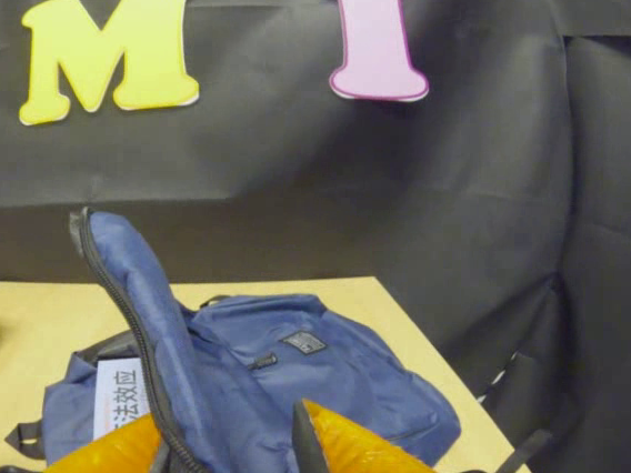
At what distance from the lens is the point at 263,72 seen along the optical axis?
526 millimetres

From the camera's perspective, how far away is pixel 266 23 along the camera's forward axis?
19.89 inches

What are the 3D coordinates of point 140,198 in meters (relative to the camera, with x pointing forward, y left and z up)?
(0.555, 0.285, 0.079)

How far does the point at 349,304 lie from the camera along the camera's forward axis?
23.60 inches

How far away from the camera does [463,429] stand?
33.8 cm

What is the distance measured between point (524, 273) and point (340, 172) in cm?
44.9

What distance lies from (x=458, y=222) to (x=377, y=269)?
183mm

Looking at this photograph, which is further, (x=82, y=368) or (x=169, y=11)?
(x=169, y=11)

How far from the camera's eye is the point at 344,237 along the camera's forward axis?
645mm

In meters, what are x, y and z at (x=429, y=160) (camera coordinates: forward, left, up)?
(0.601, -0.200, 0.150)

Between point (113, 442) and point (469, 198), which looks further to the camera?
point (469, 198)

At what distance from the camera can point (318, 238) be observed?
0.639 meters

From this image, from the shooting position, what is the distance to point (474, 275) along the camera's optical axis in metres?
0.671

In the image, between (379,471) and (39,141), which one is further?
(39,141)

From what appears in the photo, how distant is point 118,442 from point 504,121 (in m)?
0.723

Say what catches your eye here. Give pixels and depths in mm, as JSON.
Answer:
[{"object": "schoolbag", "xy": [303, 364], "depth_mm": 364}]

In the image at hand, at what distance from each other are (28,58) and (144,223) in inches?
18.01

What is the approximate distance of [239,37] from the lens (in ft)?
1.665
